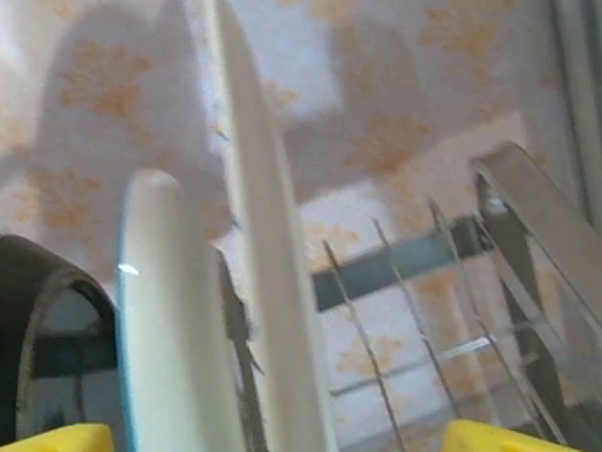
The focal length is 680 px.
Measure how far the surface at (365, 344) and the surface at (355, 198) are from each other. (in mm) Answer: 137 mm
Need to know the nearer one: the surface at (163, 70) or the surface at (365, 344). Answer: The surface at (163, 70)
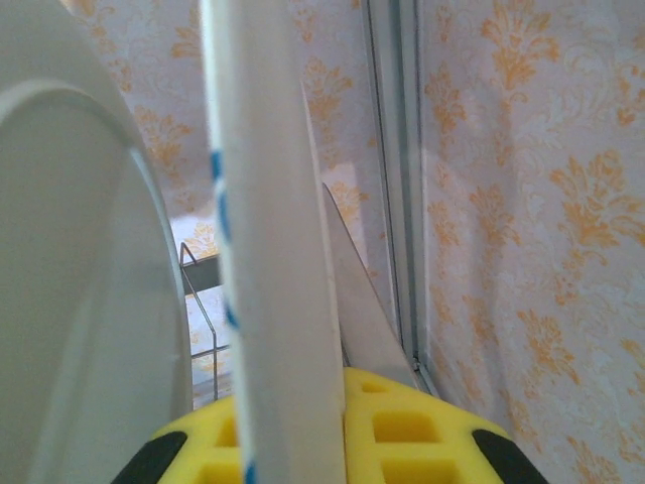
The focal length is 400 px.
Measure how far the surface at (502, 311) and the surface at (610, 75) are from each other. (in mm) Answer: 204 mm
Need to know the nearer one: the surface at (521, 217) or the surface at (502, 311). Answer: The surface at (521, 217)
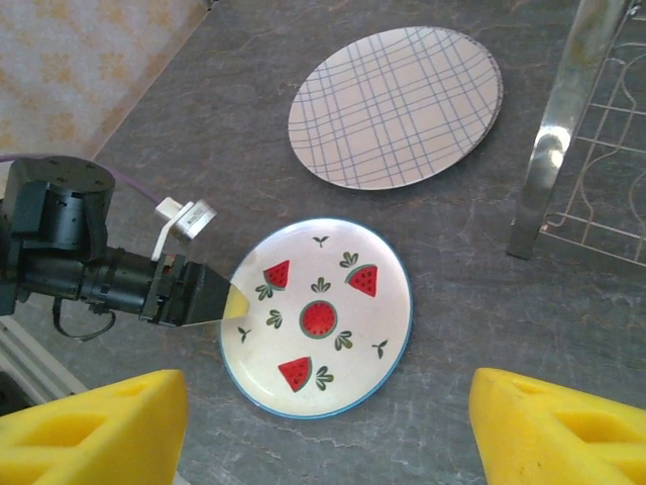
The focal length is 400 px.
Measure how far the surface at (80, 424) and the pale plaid plate at (396, 106) are from each other. (in mm) Answer: 472 mm
Need to know the nearer one: the surface at (27, 209) or the pale plaid plate at (396, 106). Answer: The surface at (27, 209)
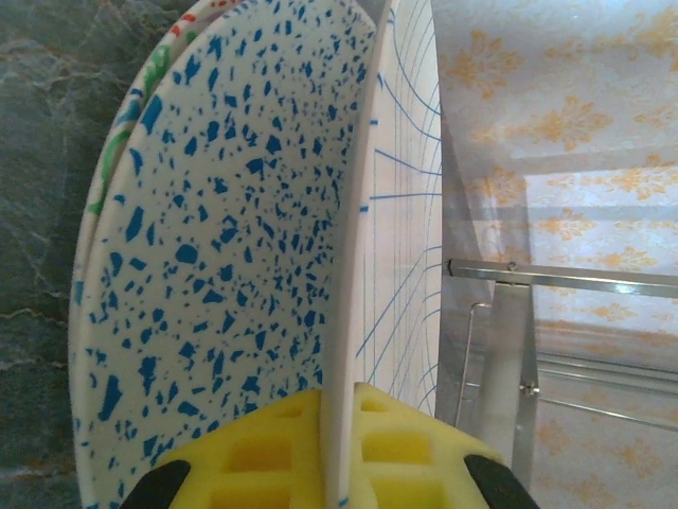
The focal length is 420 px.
Measure how far the speckled plate at (212, 265) and the surface at (643, 369) are from each other. (in mm) Answer: 822 mm
Need to know the nearer one: the surface at (78, 188) or the speckled plate at (212, 265). Answer: The surface at (78, 188)
